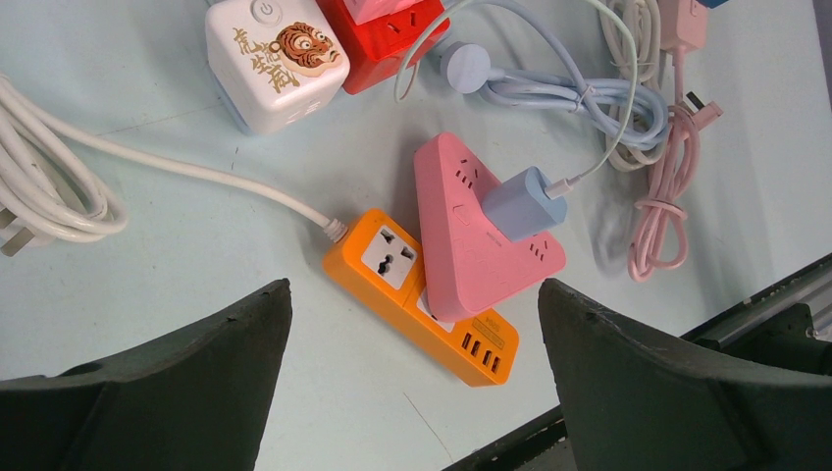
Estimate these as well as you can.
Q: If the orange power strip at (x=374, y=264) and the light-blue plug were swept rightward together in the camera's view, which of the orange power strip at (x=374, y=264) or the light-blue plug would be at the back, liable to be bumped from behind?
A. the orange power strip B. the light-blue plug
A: A
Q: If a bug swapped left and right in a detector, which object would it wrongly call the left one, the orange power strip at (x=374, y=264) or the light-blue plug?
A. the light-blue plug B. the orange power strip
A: A
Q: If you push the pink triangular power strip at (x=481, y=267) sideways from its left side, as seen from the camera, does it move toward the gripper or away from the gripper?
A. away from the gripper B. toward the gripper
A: A
